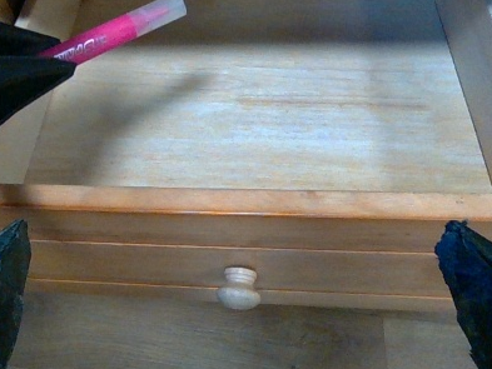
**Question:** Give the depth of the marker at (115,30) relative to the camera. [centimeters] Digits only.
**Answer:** 29.5

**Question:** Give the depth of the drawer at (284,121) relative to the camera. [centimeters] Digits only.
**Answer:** 38.5

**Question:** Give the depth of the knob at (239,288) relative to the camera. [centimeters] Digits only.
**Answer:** 27.1

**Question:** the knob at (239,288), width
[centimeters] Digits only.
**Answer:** 2.0

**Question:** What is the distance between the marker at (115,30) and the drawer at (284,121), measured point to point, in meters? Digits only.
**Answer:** 0.158

